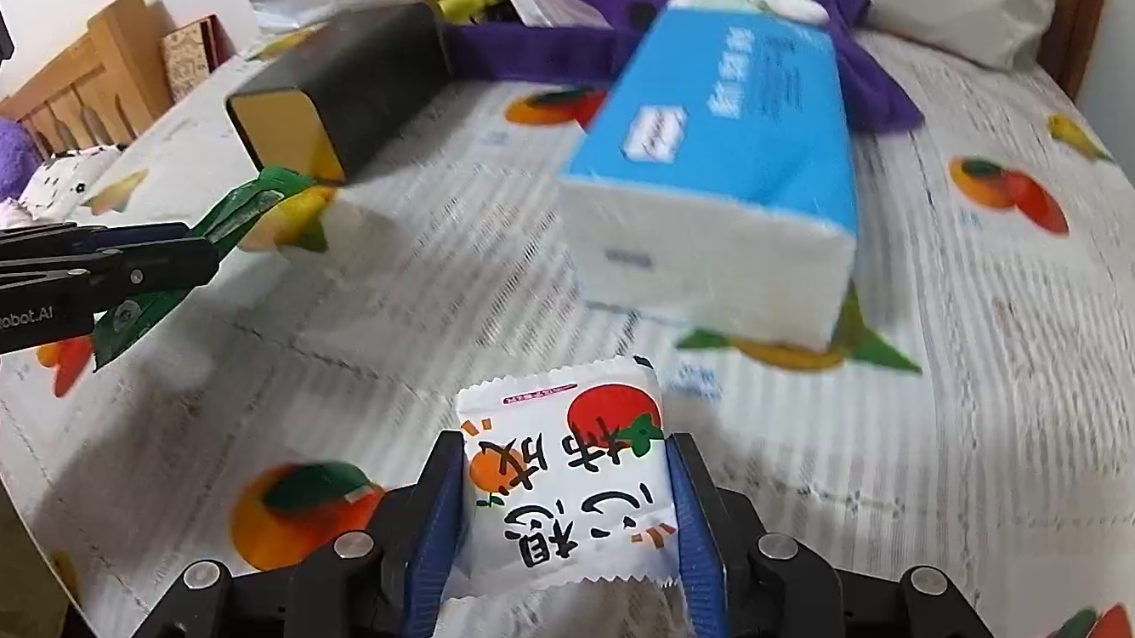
Give me the width of the white snack pouch at column 566, row 464, please.
4.2cm

Based on this photo, what's the distance between the blue tissue pack at column 708, row 200 and the white snack pouch at column 566, row 464?
7.7cm

